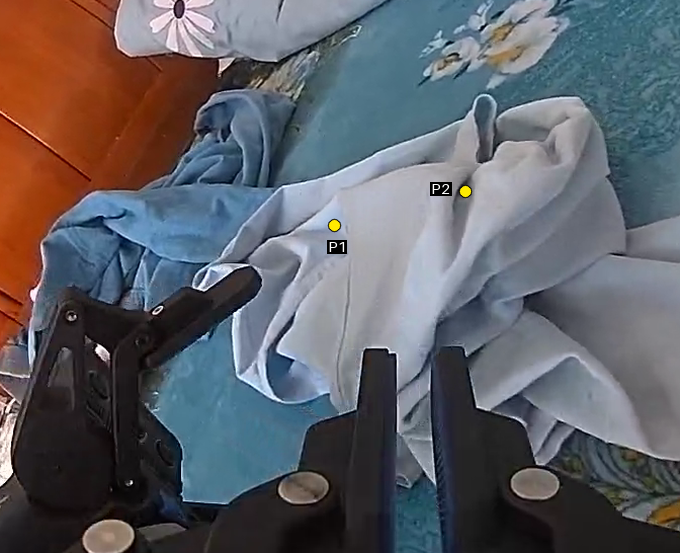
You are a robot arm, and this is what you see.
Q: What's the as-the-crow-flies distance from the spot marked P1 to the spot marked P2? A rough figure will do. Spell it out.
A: twenty centimetres
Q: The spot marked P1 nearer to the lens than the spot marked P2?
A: no
